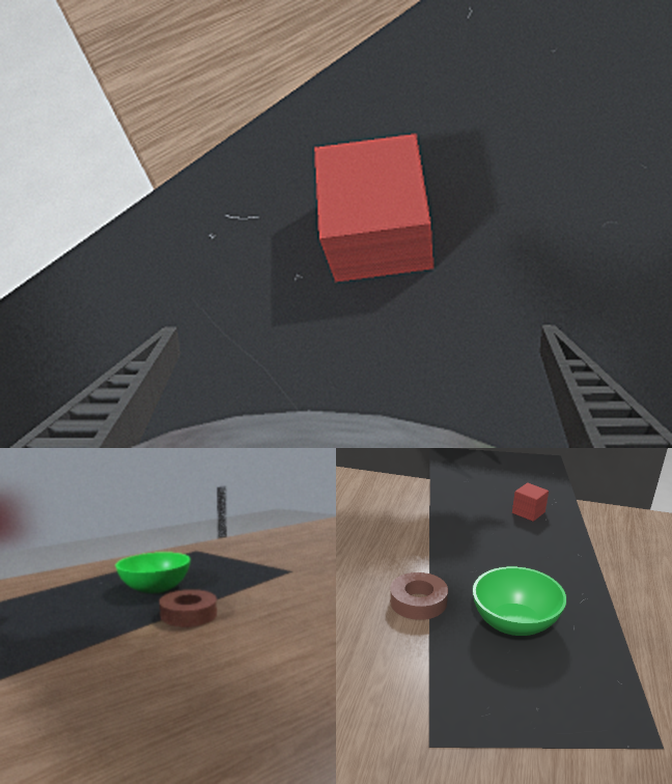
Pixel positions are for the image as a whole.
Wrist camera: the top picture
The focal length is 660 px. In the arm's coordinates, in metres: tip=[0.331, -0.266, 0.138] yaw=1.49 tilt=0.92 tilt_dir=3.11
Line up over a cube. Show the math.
Cube: pixel (373, 209)
Where the gripper would land if it went straight down: (397, 446)
Gap right in the image ~ -0.005 m
Gap up in the image ~ 0.065 m
Image right, in the arm's axes = (cos(yaw), sin(yaw)) = (cos(1.49), sin(1.49)) = (0.081, 0.997)
Image up, in the arm's axes = (-sin(yaw), cos(yaw)) = (-0.997, 0.081)
Move = gap right * image right + gap up * image up = -0.005 * (0.081, 0.997) + 0.065 * (-0.997, 0.081) = (-0.065, 0.000) m
New position = tip + move = (0.331, -0.266) + (-0.065, 0.000) = (0.266, -0.266) m
Length of the move = sqrt((-0.065)**2 + 0.000**2) = 0.065 m
Lined up before the move (within 0.02 m)? 0.065 >= 0.02, so no
